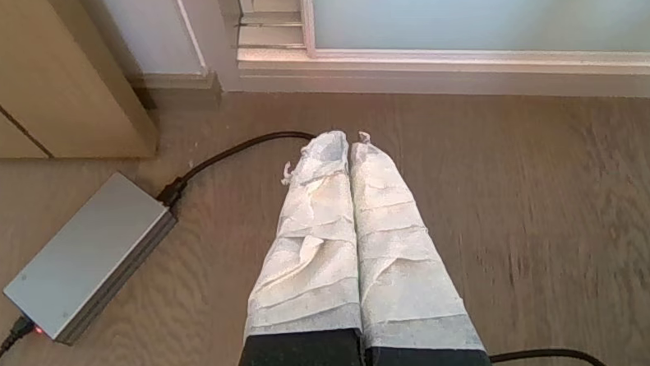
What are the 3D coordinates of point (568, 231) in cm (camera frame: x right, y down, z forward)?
(33.4, 6.7, 76.2)

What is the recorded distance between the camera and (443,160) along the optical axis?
80.4 cm

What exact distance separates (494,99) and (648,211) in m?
0.26

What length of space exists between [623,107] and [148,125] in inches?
28.01

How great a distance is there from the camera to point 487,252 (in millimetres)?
749

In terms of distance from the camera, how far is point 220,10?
686 millimetres

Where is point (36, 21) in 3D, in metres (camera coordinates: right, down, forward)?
(-0.274, -0.153, 0.491)

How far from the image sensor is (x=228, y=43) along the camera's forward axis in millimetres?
749

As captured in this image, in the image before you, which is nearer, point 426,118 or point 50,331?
point 50,331

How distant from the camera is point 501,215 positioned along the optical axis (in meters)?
0.77

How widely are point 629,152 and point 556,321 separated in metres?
0.28

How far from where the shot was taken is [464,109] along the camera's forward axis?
33.05 inches

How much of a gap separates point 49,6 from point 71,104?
0.18m

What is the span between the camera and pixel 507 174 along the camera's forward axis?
2.612ft

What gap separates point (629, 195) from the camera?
2.571ft

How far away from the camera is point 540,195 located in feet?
2.57

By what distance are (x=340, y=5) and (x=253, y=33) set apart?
171mm

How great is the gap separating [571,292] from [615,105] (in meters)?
0.31

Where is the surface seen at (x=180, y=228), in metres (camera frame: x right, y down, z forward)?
(-0.208, 0.065, 0.760)

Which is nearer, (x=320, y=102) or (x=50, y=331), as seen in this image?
(x=50, y=331)
